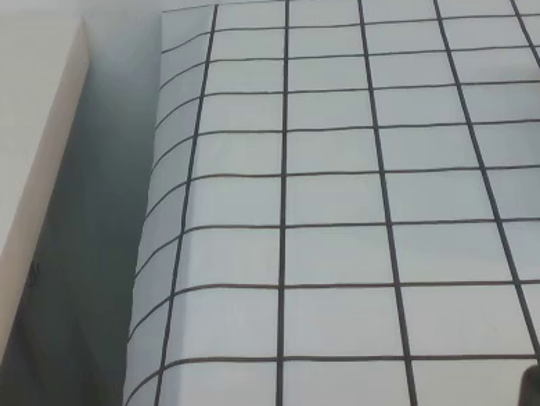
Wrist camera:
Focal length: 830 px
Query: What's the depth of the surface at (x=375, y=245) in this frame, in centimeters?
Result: 36.8 cm
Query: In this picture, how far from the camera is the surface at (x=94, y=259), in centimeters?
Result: 72.0 cm
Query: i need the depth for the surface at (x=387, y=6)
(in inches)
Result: 21.8 in
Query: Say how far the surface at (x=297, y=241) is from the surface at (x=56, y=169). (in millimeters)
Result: 183 mm
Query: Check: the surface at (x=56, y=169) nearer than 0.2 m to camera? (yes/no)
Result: No
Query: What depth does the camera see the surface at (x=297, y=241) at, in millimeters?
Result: 375 mm
